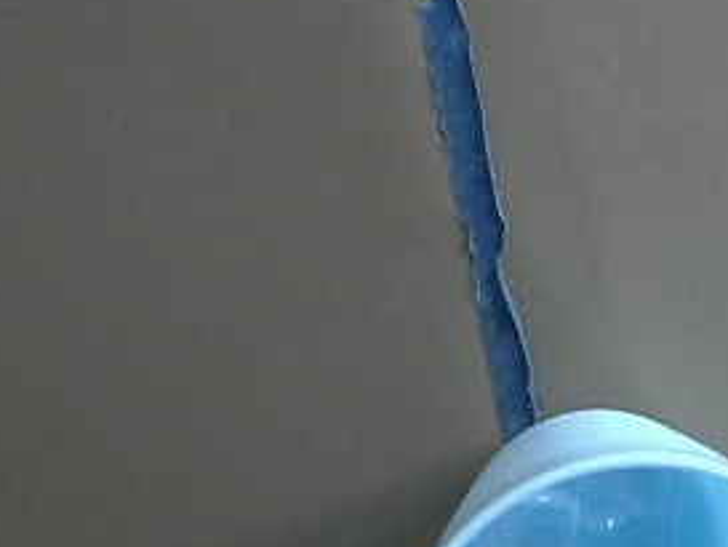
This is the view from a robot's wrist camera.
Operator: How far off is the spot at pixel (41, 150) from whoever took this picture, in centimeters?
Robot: About 27 cm.
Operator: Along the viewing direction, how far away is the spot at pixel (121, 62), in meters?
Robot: About 0.26 m.
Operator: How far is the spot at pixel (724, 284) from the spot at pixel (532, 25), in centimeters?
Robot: About 7 cm.
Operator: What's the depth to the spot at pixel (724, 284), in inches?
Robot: About 10 in.
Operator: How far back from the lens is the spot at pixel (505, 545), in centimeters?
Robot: About 26 cm.
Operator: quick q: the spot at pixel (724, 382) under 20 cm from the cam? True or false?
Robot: False.
